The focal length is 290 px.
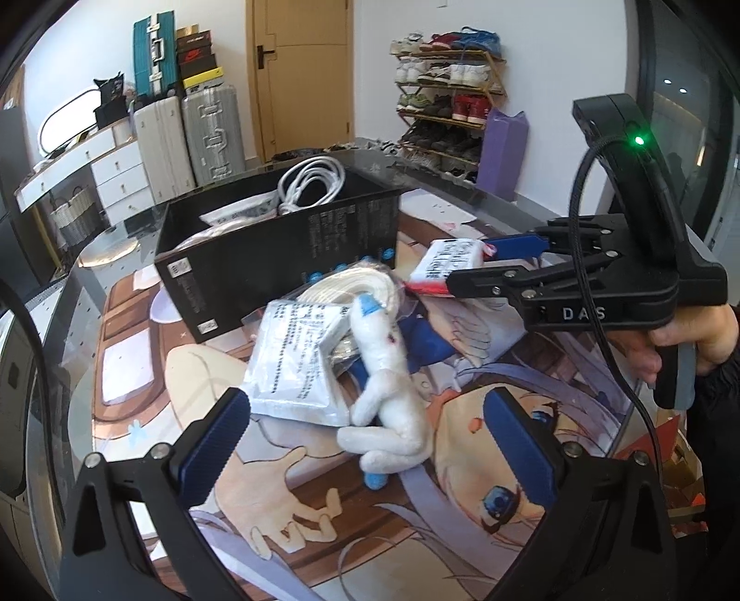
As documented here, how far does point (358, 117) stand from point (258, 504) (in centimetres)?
282.3

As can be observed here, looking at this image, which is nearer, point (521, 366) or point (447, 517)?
point (447, 517)

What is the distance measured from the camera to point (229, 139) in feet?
4.551

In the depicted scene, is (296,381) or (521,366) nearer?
(296,381)

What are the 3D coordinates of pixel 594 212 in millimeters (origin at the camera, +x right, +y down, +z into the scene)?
(1165, -487, 1062)

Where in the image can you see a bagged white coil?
[355,288]

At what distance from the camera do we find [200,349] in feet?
0.590

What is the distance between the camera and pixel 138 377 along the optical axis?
0.156m

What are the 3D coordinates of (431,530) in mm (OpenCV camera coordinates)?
(30, 106, 102)

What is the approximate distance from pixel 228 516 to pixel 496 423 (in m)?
0.135

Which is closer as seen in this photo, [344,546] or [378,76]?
[344,546]

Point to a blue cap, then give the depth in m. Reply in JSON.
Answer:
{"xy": [371, 306], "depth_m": 0.149}

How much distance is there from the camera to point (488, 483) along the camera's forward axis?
0.118 m

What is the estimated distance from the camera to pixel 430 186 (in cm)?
41.8

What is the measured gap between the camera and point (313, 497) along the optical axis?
0.379 feet

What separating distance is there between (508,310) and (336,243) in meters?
0.145

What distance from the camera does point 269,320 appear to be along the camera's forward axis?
0.176 meters

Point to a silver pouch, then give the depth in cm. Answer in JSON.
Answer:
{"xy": [296, 360], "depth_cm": 15.8}

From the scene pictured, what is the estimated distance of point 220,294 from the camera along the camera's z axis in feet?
0.559

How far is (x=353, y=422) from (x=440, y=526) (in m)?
0.071
